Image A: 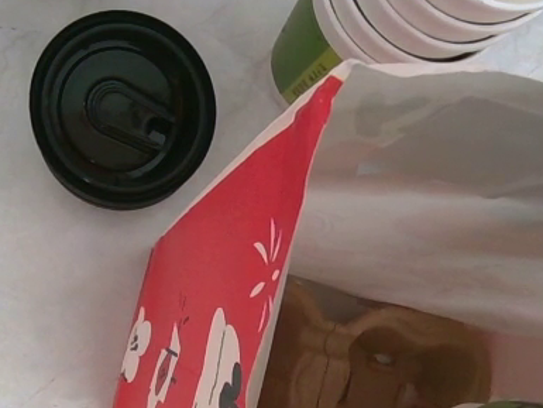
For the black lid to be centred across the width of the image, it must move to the right.
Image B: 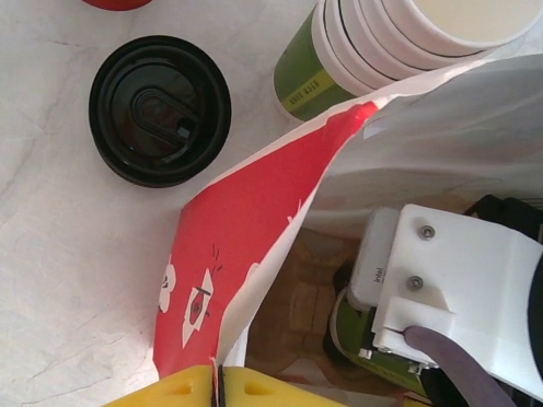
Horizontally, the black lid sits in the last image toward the left.
